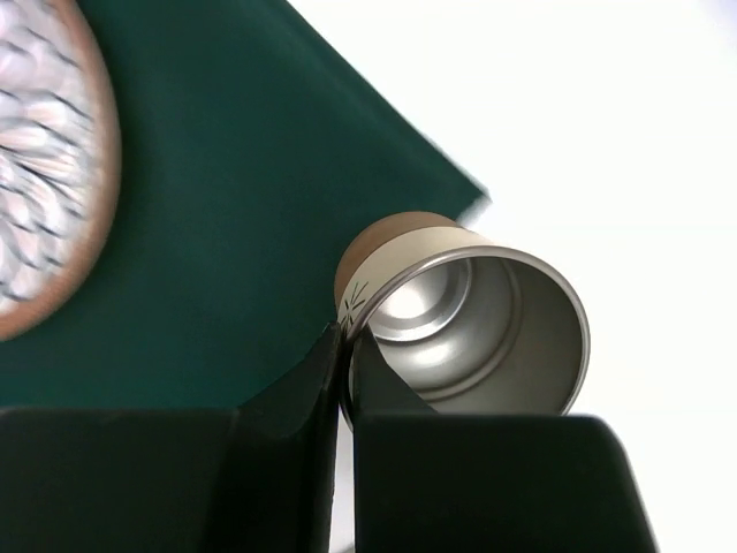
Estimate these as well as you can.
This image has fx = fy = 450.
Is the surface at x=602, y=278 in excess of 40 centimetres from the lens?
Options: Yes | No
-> No
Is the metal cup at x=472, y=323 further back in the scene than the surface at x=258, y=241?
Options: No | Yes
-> No
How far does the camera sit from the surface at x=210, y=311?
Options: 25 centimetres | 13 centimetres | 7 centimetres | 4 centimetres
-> 25 centimetres
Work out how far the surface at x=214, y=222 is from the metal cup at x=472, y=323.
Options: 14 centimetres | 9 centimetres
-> 14 centimetres
